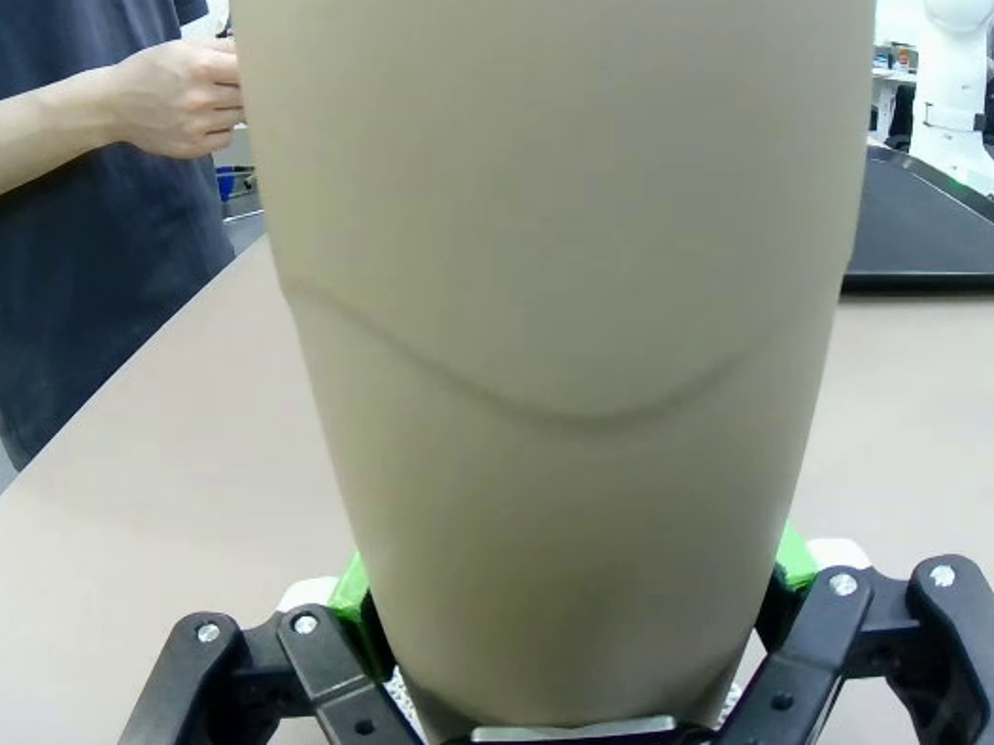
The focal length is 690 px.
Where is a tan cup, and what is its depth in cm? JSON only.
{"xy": [554, 74], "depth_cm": 5.0}
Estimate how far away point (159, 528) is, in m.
0.198
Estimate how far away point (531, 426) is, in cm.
6.5
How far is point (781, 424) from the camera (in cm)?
7.3
